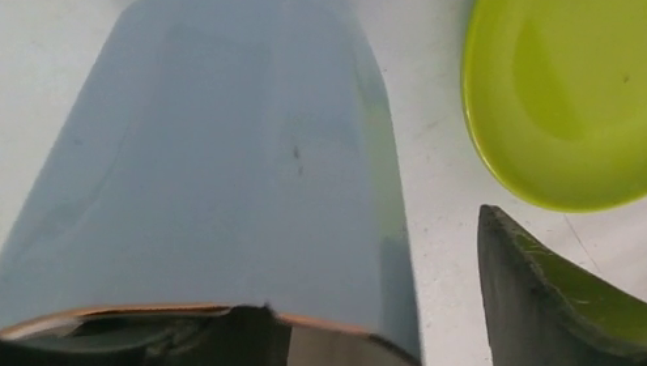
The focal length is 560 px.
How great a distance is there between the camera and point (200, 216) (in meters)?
0.113

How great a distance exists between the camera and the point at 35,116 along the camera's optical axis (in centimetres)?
19.0

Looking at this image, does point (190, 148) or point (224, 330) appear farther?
point (190, 148)

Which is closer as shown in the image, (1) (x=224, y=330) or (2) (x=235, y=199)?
(1) (x=224, y=330)

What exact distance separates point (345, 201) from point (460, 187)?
119 mm

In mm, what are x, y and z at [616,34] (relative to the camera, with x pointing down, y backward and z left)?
(-60, -212, -119)

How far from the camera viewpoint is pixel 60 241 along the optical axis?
112mm

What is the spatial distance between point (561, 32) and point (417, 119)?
0.066 metres

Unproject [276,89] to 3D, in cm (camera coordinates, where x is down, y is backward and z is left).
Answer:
(-2.4, -14.5, 1.2)

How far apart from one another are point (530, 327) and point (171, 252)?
0.207ft

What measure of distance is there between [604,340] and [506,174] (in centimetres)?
16.9

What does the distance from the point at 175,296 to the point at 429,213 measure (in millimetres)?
166

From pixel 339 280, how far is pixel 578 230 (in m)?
0.195

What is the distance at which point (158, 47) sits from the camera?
156mm

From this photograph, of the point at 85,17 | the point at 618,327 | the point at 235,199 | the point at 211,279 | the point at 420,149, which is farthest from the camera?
the point at 420,149

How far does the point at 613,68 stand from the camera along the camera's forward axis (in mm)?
220

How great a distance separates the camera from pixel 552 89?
0.715ft

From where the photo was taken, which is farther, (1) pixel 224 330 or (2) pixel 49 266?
(2) pixel 49 266

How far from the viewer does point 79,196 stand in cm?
12.1

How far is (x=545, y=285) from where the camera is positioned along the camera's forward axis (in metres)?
0.087

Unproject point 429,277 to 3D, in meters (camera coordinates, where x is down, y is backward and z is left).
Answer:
(0.044, -0.262, -0.050)

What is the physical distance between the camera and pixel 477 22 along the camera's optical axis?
0.187 meters

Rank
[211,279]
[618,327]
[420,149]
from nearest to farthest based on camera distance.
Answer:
1. [618,327]
2. [211,279]
3. [420,149]
